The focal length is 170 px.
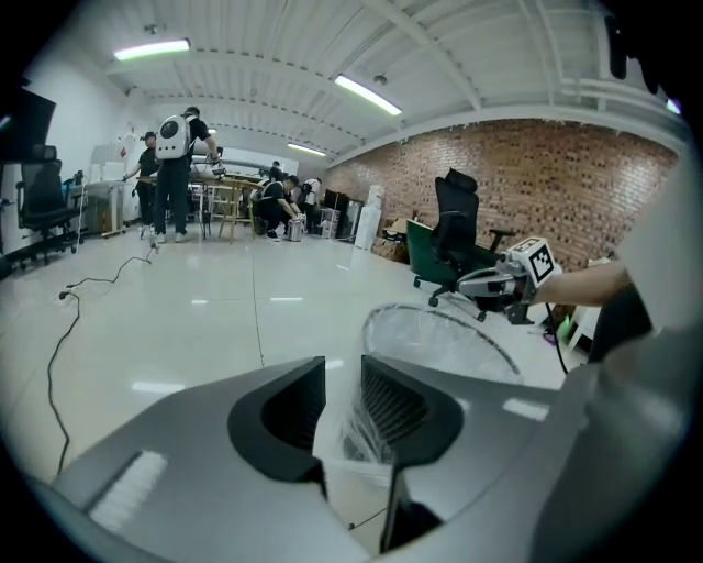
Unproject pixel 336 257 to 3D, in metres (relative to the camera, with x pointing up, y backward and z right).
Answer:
(0.254, -1.944, -0.111)

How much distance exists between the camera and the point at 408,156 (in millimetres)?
2641

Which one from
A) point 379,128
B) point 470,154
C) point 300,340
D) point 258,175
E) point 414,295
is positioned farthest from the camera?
point 258,175

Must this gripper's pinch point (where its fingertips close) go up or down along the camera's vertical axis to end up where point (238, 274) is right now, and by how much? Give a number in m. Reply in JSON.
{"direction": "up", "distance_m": 0.084}

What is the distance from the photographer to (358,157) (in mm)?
3937

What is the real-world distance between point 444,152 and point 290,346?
10.672 ft

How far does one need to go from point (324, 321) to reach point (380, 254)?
2335mm

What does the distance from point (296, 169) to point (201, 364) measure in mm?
6410

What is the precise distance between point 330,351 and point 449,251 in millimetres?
1011

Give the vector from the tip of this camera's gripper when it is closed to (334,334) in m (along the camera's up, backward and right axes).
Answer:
(-0.153, -0.488, -0.051)

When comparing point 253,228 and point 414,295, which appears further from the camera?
point 253,228

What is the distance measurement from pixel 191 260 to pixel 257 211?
1710 millimetres

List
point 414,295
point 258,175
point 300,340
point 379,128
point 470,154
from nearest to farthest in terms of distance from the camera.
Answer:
point 300,340, point 414,295, point 470,154, point 379,128, point 258,175

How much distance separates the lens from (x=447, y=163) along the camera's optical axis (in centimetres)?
203.8

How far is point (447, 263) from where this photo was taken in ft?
4.08

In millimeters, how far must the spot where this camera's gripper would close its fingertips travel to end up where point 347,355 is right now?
442

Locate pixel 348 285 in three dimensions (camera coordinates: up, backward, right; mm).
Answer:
(-42, -1135, 18)

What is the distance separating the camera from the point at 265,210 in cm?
231.0

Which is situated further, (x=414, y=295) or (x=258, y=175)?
(x=258, y=175)

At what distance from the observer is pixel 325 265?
1512 millimetres

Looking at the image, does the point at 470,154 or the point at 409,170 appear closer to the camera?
the point at 470,154

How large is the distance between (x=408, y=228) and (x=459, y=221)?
885mm

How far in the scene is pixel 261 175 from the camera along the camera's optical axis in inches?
174.67

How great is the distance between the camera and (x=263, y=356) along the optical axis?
0.43m

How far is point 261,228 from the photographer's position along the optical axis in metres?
2.52

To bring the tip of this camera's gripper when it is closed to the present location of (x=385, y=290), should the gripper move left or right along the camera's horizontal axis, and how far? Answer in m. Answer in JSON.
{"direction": "right", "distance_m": 0.273}

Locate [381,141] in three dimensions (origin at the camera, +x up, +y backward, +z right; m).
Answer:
(3.246, -3.193, 0.838)
